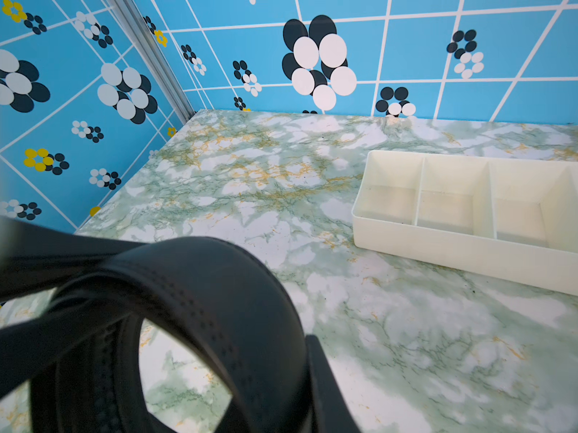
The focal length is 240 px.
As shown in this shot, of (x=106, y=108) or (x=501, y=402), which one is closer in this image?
(x=501, y=402)

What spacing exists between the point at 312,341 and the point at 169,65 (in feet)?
2.555

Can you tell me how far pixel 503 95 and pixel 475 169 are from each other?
0.650 ft

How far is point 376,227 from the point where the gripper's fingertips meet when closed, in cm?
23.2

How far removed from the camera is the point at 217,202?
1.556ft

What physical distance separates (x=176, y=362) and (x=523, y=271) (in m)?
0.412

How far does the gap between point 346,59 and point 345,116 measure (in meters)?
0.113

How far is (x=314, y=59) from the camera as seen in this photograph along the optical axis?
1.599 feet

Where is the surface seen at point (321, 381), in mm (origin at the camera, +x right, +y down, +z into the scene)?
(9, 43, 69)

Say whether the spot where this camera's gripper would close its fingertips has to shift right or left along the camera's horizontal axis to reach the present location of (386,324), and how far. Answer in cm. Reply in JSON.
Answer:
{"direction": "right", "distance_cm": 11.6}

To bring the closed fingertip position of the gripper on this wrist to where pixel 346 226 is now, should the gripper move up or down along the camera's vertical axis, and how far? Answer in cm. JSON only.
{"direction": "up", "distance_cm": 3.5}

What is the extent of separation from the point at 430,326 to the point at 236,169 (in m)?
0.423

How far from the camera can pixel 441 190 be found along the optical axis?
1.225 ft

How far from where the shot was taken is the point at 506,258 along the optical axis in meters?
0.260

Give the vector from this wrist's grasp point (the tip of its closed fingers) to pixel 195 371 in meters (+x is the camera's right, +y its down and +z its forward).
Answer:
(-0.113, 0.130, 0.204)

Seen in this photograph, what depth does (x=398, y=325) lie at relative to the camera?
0.287 meters

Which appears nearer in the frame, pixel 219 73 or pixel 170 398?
pixel 170 398

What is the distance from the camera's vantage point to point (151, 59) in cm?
63.3

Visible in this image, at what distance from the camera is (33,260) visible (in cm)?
6.8

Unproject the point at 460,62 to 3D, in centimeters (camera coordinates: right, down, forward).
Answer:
(28.2, -23.9, 40.5)

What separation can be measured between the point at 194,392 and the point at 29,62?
63.5 cm

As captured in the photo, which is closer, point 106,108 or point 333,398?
point 333,398

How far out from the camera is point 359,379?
0.864 feet

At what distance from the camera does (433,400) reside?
24.2 cm

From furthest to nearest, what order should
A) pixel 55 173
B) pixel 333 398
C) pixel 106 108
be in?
pixel 106 108
pixel 55 173
pixel 333 398

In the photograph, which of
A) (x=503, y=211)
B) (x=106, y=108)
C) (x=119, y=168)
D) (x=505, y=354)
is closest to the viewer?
(x=505, y=354)

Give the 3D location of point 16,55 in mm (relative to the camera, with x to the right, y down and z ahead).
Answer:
(-510, -281, 432)
